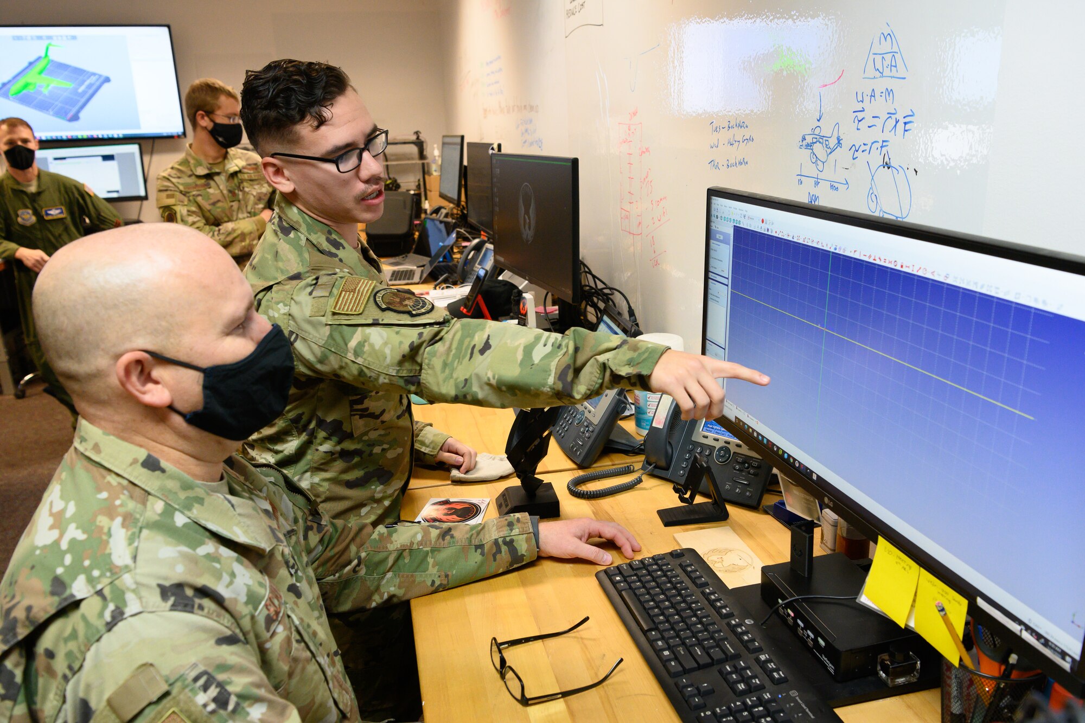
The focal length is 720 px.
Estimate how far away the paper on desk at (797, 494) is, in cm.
110.5
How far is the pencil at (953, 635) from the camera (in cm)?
75.1
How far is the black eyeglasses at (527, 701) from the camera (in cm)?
93.1
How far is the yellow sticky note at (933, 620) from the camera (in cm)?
78.2
